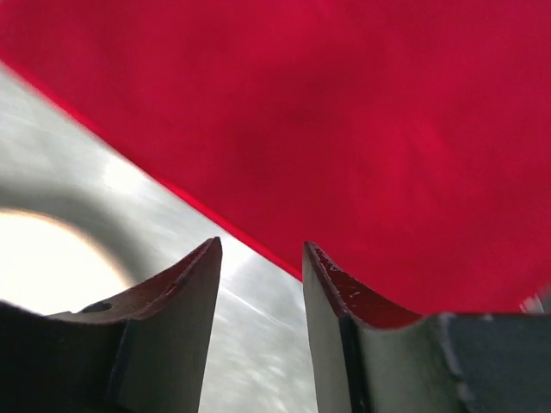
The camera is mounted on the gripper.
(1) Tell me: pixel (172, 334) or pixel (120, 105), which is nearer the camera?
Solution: I'd say pixel (172, 334).
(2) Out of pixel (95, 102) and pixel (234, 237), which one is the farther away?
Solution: Pixel (234, 237) is the farther one.
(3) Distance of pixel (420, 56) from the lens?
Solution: Looks like 231 millimetres.
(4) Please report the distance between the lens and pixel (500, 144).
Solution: The depth is 258 millimetres.
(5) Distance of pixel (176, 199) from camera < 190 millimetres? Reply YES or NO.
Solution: NO.
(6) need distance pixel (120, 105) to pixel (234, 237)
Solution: ~120 millimetres
